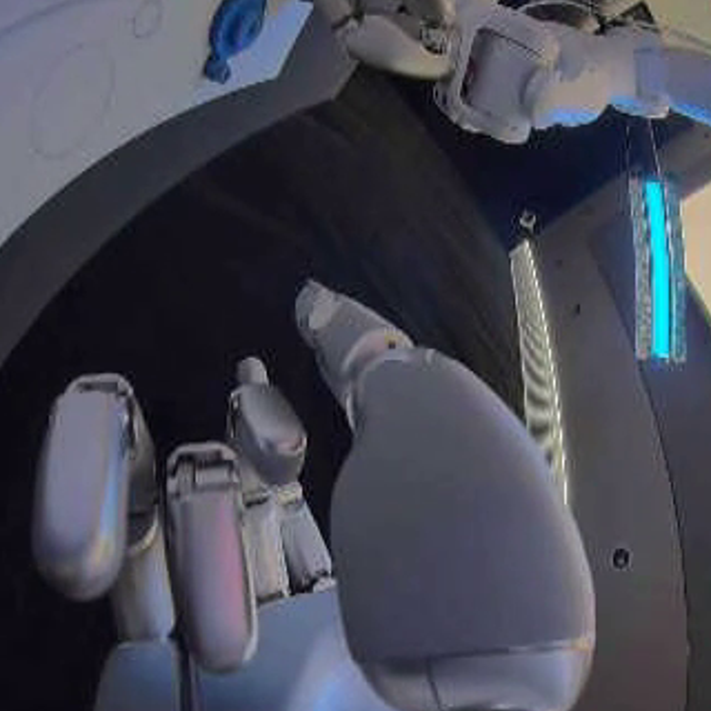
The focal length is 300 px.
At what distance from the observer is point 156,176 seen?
0.889 ft

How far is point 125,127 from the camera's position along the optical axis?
0.174m

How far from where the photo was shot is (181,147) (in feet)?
0.924

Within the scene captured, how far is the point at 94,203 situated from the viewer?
0.197m

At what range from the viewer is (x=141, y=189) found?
256 millimetres
